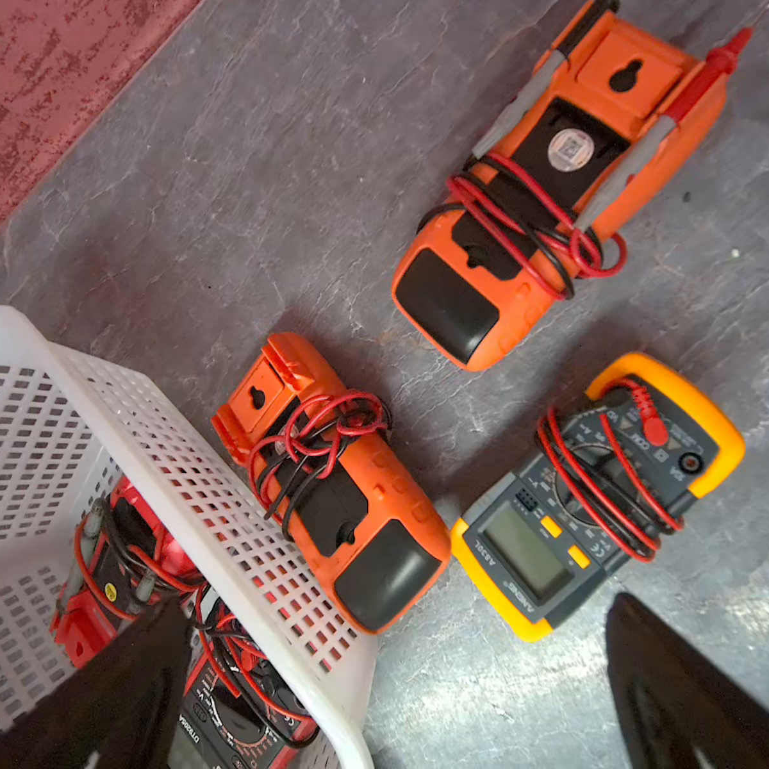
Out of reach or not: with a 20cm straight-line reach from the fingertips, is the white perforated basket at pixel <49, 420> out of reach?
[A] No [B] Yes
B
For the white perforated basket at pixel <49, 420>, the stationary target, which direction must the yellow multimeter at pixel <583, 511> be moved horizontally in the image?
[A] left [B] right
A
Which way — left or right — should the gripper slide to line up with the orange multimeter at pixel <365, 527>?
[A] left [B] right
A
